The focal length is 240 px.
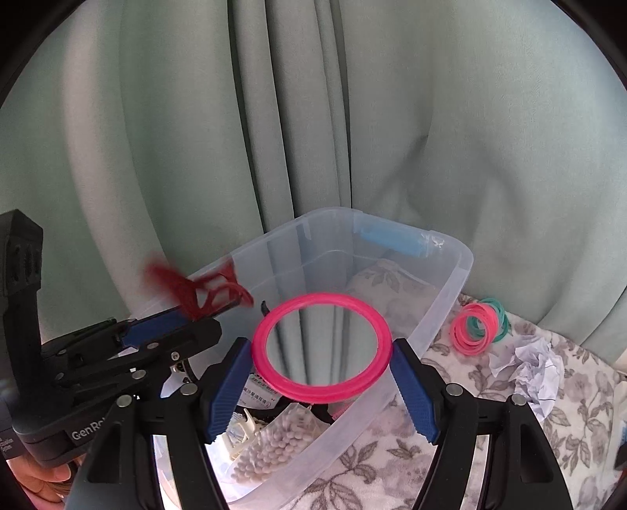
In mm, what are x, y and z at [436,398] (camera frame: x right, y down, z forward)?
(40, 41, 66)

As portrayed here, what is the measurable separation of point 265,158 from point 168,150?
4.98 inches

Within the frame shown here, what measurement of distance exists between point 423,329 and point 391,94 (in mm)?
305

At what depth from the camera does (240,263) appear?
0.827 ft

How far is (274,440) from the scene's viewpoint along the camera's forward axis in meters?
0.131

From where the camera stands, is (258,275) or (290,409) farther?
(258,275)

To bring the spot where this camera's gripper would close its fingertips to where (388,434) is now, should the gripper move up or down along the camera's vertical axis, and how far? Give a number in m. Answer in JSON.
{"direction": "down", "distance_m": 0.139}

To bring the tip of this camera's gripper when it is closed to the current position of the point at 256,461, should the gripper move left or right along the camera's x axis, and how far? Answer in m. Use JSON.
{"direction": "left", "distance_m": 0.041}

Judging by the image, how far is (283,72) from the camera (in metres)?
0.228

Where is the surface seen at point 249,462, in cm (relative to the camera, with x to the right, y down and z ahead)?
(-4.5, 12.5, 12.1)

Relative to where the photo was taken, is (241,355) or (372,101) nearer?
(241,355)

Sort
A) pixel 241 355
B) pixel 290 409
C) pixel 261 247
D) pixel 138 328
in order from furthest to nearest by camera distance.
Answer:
pixel 261 247, pixel 290 409, pixel 138 328, pixel 241 355

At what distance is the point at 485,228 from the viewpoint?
0.894 feet

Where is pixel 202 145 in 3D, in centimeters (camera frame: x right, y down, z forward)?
(-12.7, -14.5, 21.8)

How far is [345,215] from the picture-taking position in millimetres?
300

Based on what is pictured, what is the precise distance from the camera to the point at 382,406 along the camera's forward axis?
4.10 inches

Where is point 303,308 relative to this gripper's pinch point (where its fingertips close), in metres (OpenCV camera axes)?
(-0.008, -0.019, 0.003)

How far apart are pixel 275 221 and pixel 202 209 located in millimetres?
111

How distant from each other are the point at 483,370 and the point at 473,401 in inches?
10.63

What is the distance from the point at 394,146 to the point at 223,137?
0.236m

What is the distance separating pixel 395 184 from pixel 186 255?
32.6 cm

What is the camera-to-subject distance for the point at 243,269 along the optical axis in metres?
0.256

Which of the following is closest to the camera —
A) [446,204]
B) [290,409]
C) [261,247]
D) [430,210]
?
[290,409]

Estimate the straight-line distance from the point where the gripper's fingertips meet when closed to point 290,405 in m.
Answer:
0.058

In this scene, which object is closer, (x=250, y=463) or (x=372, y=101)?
(x=250, y=463)

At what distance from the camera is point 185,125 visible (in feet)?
0.643

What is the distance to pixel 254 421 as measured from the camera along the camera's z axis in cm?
19.1
